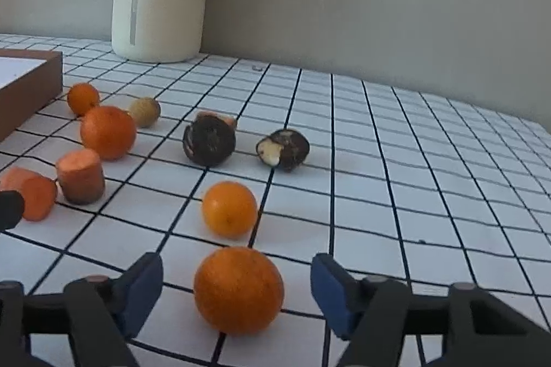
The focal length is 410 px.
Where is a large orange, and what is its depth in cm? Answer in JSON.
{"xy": [238, 289], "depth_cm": 16.0}
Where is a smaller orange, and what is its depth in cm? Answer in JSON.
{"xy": [229, 208], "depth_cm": 22.2}
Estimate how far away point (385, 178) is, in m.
0.323
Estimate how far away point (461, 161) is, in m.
0.373
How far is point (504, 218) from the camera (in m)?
0.285
